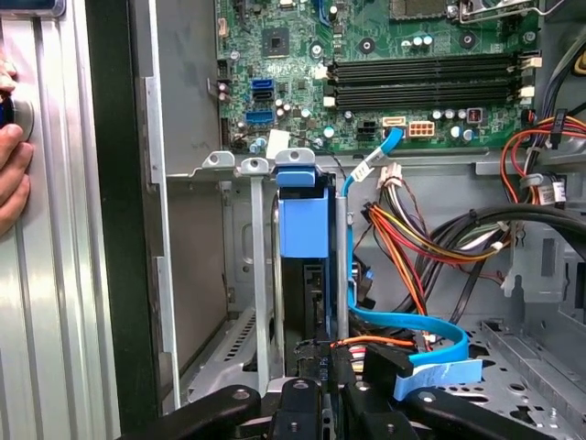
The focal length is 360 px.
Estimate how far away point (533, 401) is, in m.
0.20
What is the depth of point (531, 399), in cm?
20.4
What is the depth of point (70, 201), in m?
0.34
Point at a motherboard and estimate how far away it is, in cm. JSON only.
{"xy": [332, 72], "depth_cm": 27.4}
